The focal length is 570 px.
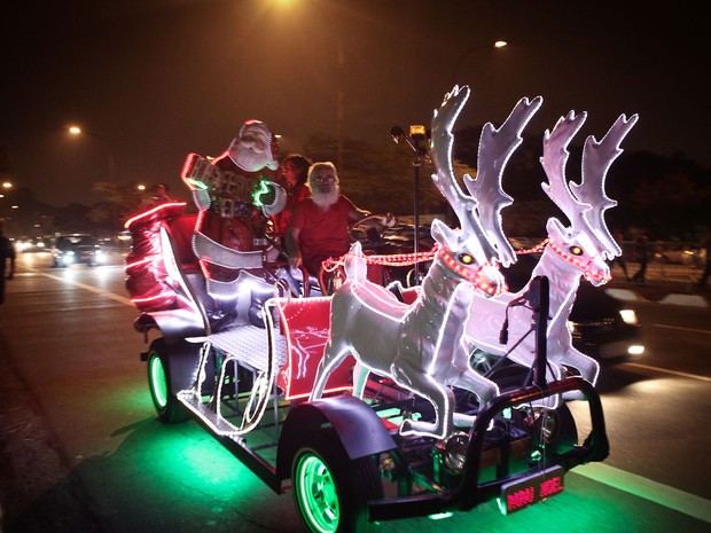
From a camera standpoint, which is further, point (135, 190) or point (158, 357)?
point (135, 190)

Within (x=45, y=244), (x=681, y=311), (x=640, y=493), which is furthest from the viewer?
(x=45, y=244)

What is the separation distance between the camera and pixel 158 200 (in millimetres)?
6277

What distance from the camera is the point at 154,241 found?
5.33m

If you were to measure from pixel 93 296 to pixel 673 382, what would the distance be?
14998mm

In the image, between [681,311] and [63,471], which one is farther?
[681,311]

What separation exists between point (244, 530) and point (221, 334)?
1811 millimetres

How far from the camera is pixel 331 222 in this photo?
16.2ft

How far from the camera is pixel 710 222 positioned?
2828cm

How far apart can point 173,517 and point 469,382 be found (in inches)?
85.3

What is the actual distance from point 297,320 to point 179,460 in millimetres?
1756

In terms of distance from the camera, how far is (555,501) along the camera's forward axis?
12.7ft

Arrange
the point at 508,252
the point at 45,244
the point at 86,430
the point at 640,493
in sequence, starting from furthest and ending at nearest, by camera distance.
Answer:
the point at 45,244 > the point at 86,430 > the point at 640,493 > the point at 508,252

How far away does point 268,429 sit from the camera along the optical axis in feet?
17.6

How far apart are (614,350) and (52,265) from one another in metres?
32.8

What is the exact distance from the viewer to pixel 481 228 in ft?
9.36

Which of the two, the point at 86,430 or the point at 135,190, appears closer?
the point at 86,430

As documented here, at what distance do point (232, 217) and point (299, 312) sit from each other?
160 cm

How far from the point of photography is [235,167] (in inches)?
200

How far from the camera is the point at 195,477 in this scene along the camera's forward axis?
4324mm

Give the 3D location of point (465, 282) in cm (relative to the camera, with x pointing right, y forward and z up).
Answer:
(57, 296, -8)

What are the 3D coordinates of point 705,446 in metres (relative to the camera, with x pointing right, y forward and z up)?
(3.04, 4.93, -1.56)

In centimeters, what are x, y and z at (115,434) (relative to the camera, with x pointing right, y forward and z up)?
(-224, 530, -157)
